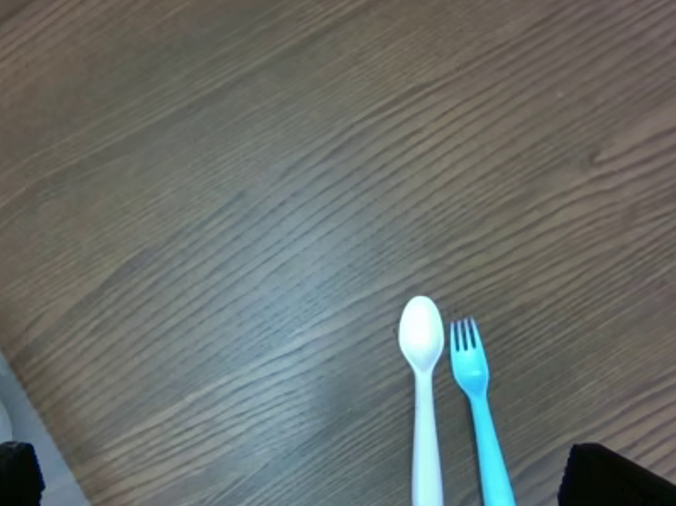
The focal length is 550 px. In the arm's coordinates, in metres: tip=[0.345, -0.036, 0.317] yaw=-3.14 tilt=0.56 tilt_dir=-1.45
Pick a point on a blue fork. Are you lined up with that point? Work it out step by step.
Blue fork: pixel (468, 351)
Spot straight below the gripper: (326, 372)
Gap right in the picture ~ 0.104 m
Gap up in the picture ~ 0.017 m
Picture right, in the arm's axes = (cos(yaw), sin(yaw)) = (cos(-3.14), sin(-3.14)) = (-1.000, -0.002)
Picture up, in the arm's axes = (-sin(yaw), cos(yaw)) = (0.002, -1.000)
Move = gap right * picture right + gap up * picture up = 0.104 * (-1.000, -0.002) + 0.017 * (0.002, -1.000) = (-0.104, -0.017) m
Target = tip + move = (0.345, -0.036) + (-0.104, -0.017) = (0.241, -0.053) m
Distance to move = sqrt((-0.104)**2 + (-0.017)**2) = 0.105 m
Lined up (within 0.02 m)? 0.105 >= 0.02, so no
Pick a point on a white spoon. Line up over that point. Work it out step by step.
White spoon: pixel (422, 325)
Spot straight below the gripper: (326, 372)
Gap right in the picture ~ 0.071 m
Gap up in the picture ~ 0.035 m
Picture right, in the arm's axes = (cos(yaw), sin(yaw)) = (cos(-3.14), sin(-3.14)) = (-1.000, -0.002)
Picture up, in the arm's axes = (-sin(yaw), cos(yaw)) = (0.002, -1.000)
Move = gap right * picture right + gap up * picture up = 0.071 * (-1.000, -0.002) + 0.035 * (0.002, -1.000) = (-0.071, -0.035) m
Target = tip + move = (0.345, -0.036) + (-0.071, -0.035) = (0.274, -0.071) m
Distance to move = sqrt((-0.071)**2 + (-0.035)**2) = 0.079 m
Lined up to begin with (within 0.02 m)? 0.079 >= 0.02, so no
